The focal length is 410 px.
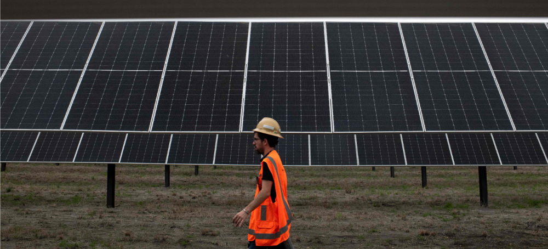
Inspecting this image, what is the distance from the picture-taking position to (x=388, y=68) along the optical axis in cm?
1284

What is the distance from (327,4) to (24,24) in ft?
50.6

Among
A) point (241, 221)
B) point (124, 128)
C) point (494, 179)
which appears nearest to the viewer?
point (241, 221)

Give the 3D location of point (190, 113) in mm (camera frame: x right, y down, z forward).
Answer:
(-2274, -308, 11289)

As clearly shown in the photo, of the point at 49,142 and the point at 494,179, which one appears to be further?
the point at 494,179

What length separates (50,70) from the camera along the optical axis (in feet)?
43.3

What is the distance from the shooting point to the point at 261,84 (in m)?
12.2

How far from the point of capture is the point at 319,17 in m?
5.18

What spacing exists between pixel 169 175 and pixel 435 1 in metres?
17.9

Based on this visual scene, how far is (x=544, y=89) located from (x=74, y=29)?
52.5ft

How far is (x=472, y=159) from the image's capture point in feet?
40.5

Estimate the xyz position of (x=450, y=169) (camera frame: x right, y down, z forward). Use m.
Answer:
(15.88, 4.03, 37.16)

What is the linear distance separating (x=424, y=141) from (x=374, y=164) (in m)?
4.27

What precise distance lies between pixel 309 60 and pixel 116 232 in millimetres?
7452

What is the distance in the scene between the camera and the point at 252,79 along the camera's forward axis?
1238cm

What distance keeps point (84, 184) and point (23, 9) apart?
19915 mm

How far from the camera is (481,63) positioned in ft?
43.5

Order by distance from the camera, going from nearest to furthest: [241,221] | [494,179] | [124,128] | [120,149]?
1. [241,221]
2. [124,128]
3. [120,149]
4. [494,179]

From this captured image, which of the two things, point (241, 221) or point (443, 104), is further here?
point (443, 104)

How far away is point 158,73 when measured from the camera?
41.9 ft

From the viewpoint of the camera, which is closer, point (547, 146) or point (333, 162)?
point (333, 162)

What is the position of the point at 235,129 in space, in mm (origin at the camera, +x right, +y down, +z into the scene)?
(-999, 135, 10656)

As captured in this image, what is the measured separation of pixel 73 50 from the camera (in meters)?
14.0
